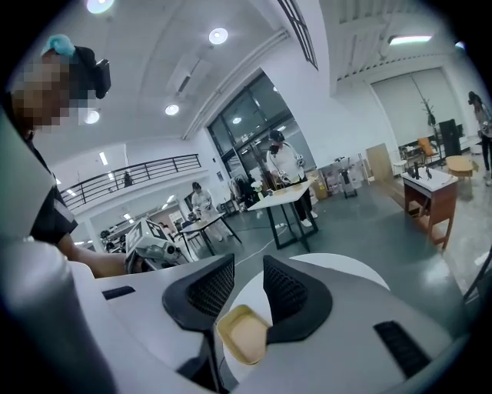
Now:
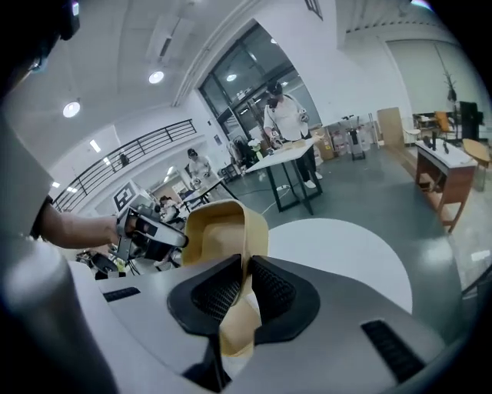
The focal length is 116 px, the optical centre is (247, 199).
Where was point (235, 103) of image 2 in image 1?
[239, 145]
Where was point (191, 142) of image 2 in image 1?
[194, 175]
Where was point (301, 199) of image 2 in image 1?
[298, 237]
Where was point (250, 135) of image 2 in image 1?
[251, 174]
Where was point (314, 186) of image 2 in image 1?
[310, 225]
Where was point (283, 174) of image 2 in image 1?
[281, 212]
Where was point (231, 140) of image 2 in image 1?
[232, 178]
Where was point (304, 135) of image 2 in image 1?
[301, 177]
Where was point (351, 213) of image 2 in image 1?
[346, 248]
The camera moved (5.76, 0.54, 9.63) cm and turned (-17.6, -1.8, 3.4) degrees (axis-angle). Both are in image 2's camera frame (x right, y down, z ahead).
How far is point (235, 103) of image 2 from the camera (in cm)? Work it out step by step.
In image 1: (239, 145)
Lens distortion: too large to triangulate
Depth ≈ 319.2 cm
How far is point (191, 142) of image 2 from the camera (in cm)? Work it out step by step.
In image 1: (194, 175)
Lens distortion: too large to triangulate
Depth ≈ 419.1 cm
